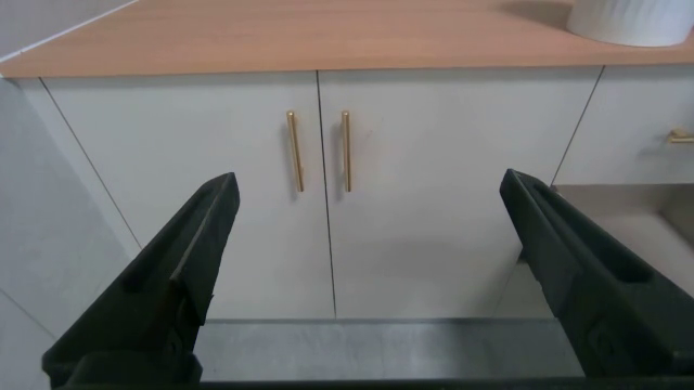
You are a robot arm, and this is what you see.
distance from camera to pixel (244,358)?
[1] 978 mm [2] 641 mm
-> [1] 978 mm
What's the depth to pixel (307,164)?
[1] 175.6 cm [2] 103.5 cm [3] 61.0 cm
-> [3] 61.0 cm
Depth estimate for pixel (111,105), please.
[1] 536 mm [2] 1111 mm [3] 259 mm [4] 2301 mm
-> [1] 536 mm
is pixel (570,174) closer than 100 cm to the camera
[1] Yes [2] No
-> [1] Yes
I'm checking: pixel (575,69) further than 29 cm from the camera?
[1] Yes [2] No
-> [1] Yes
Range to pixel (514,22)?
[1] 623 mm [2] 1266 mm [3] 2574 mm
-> [1] 623 mm
